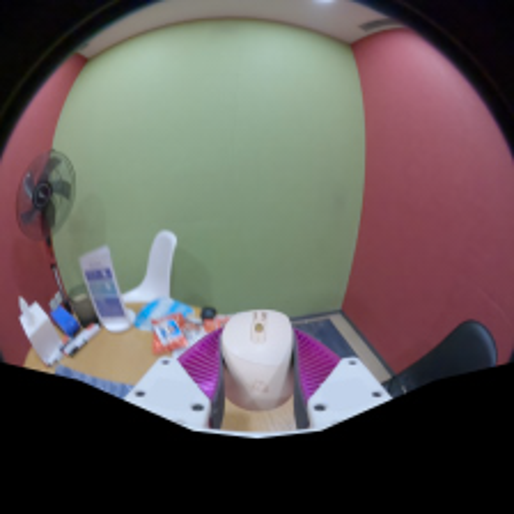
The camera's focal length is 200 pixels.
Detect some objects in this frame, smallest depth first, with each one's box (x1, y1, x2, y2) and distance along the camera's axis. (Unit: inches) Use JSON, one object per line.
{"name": "white sign stand", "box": [80, 246, 135, 333], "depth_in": 13.9}
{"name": "orange snack packet", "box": [151, 314, 188, 356], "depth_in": 15.2}
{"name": "orange snack packet", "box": [204, 317, 229, 333], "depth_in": 18.2}
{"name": "blue plastic packet", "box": [133, 298, 195, 330], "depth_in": 20.0}
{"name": "white plastic chair", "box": [124, 229, 177, 303], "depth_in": 35.5}

